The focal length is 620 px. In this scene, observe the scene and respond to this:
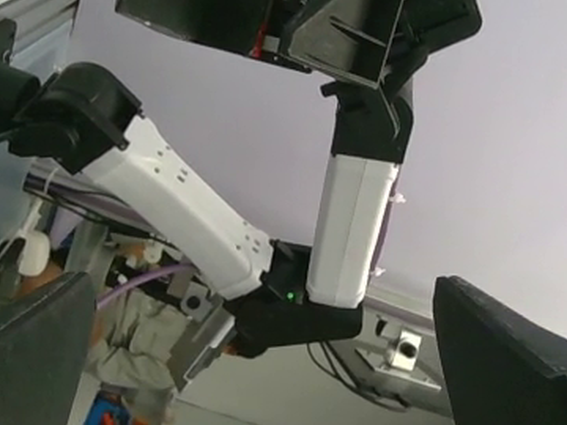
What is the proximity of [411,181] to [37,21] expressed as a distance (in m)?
0.521

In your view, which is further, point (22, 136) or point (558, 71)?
point (558, 71)

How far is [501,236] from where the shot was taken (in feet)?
2.952

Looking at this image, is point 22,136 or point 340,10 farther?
point 22,136

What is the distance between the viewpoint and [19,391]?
97mm

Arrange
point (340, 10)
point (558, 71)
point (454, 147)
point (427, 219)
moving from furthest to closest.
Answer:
point (427, 219)
point (454, 147)
point (558, 71)
point (340, 10)

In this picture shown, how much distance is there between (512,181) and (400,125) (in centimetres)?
45.3

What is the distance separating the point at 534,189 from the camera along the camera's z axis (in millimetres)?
852

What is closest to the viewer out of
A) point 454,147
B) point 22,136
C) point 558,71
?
point 22,136

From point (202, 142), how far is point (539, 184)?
47.8cm

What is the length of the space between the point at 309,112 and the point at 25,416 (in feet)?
2.488

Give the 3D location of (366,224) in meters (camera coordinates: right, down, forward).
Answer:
(0.071, 0.009, 0.525)

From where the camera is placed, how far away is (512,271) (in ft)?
3.057

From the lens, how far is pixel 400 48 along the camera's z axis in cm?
42.6

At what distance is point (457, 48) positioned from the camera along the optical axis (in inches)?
29.75

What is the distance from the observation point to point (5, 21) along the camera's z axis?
1.880 ft

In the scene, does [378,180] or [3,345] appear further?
[378,180]

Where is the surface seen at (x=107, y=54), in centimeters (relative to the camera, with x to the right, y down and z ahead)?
(-23.4, -21.2, 81.2)

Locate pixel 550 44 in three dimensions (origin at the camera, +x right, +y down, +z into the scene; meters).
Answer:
(0.332, -0.209, 0.742)

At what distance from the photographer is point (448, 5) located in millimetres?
401

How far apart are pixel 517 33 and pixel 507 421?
29.26 inches

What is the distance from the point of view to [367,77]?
317mm

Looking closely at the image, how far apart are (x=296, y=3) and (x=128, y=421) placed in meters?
2.845
